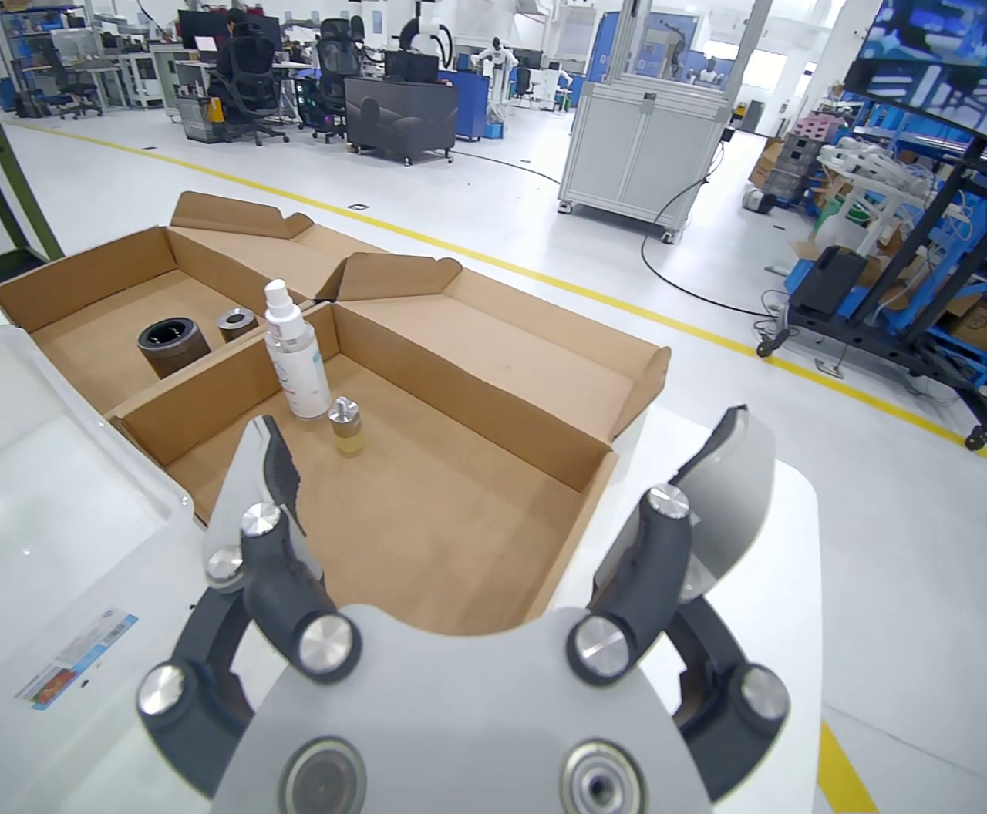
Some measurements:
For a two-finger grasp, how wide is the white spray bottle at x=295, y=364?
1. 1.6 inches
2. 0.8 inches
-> 1
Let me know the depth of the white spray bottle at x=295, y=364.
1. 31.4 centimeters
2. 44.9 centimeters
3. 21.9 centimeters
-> 1
